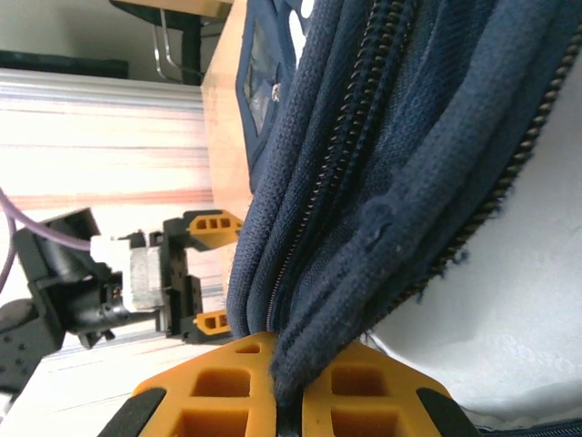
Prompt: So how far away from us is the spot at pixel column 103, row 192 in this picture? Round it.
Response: About 30 in from the camera.

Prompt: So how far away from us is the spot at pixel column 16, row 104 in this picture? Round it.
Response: About 28 in from the camera.

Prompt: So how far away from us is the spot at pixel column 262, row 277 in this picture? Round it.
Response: About 3 in from the camera.

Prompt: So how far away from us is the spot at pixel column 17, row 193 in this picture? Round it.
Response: About 27 in from the camera.

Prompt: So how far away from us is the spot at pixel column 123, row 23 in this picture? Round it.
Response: About 103 in from the camera.

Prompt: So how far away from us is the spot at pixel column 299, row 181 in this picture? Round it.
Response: About 3 in from the camera.

